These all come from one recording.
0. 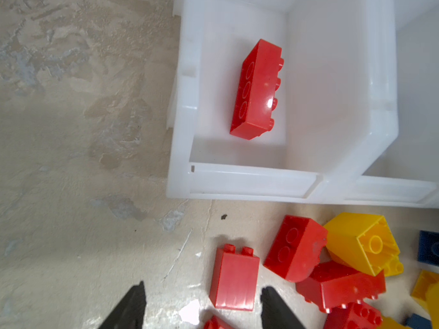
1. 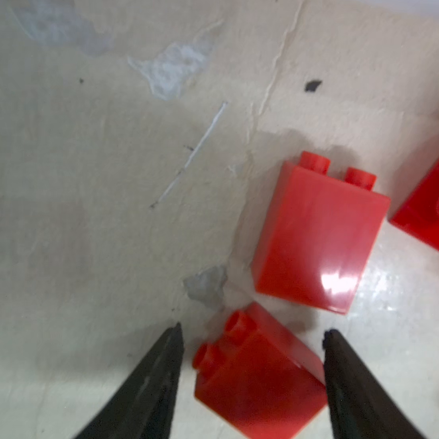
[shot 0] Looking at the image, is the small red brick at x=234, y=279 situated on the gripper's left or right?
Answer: Right
